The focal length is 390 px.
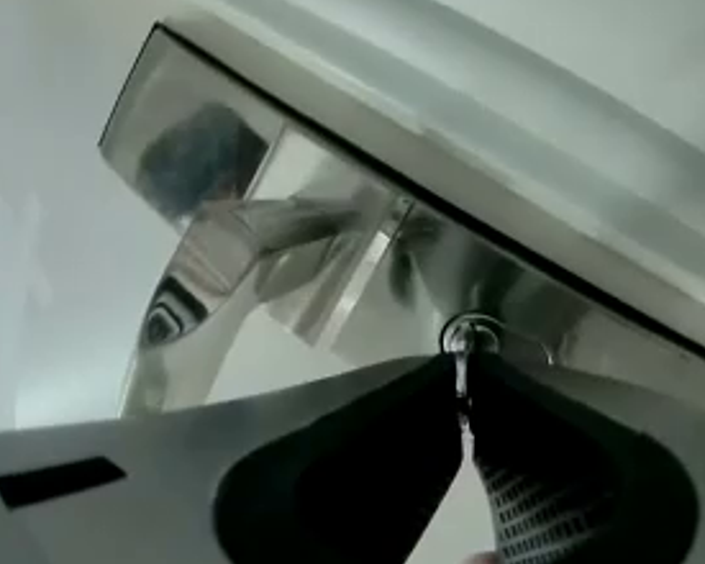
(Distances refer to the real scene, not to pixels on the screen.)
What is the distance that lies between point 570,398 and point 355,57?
0.353ft

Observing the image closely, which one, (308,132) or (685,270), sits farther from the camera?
(308,132)

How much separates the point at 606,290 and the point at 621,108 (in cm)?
6.4

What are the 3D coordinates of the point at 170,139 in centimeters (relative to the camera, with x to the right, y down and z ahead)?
(-8.3, -5.7, 16.3)

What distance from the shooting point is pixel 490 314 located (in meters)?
0.123

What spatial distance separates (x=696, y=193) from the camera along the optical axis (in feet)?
0.241

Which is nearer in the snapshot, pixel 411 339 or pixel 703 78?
pixel 703 78

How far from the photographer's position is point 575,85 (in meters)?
0.077

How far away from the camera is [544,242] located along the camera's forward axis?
0.117 m

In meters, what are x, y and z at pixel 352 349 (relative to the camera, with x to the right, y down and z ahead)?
(0.000, 0.024, 0.145)

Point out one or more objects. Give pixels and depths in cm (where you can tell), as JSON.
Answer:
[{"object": "small metal key", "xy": [462, 373]}, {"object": "steel lock plate", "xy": [531, 296], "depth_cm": 11.7}, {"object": "lever handle", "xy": [262, 242], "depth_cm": 9.7}]

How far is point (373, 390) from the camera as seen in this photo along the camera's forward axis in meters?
0.097

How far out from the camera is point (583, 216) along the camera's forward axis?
9.3cm

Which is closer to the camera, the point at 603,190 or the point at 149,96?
the point at 603,190

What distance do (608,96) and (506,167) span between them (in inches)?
1.34

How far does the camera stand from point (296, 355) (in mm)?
169

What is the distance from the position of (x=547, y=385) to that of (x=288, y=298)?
9.0 centimetres

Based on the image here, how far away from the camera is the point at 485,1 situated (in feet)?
0.256
